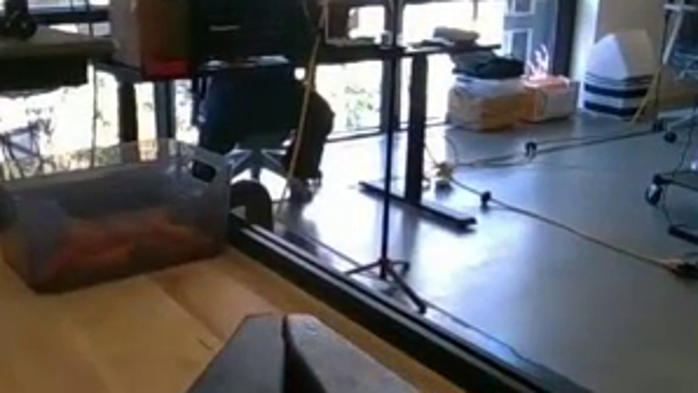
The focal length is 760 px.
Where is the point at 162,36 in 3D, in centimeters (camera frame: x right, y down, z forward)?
(-62.5, -53.7, 249.5)

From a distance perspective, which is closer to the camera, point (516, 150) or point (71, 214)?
point (71, 214)

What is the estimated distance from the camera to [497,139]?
4.998m

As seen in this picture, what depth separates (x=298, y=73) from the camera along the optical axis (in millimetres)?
3071

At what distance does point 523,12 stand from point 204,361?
535.3cm

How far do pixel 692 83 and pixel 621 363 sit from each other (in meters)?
3.713

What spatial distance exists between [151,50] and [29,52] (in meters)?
1.502

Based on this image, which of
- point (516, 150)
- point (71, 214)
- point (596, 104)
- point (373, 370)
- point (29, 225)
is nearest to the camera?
point (373, 370)

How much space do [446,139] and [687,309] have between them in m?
2.291

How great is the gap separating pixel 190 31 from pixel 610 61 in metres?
3.783

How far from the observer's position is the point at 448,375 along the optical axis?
48.5 centimetres

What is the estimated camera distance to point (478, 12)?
5308 mm

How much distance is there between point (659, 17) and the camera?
573.5cm

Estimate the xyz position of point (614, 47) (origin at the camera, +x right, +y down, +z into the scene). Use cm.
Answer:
(173.7, -99.0, 548.4)

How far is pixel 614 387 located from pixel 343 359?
2.315 meters

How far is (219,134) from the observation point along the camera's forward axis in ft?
10.033

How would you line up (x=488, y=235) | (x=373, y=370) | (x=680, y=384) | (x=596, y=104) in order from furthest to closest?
(x=596, y=104) > (x=488, y=235) > (x=680, y=384) > (x=373, y=370)

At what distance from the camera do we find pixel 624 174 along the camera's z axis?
4337mm

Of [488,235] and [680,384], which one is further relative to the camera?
[488,235]

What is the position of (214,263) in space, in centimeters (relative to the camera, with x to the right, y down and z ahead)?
(-11.8, 5.8, 65.0)

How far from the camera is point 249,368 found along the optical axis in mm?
83

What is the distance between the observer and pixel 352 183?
3.974 meters

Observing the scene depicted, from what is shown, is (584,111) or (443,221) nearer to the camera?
(443,221)
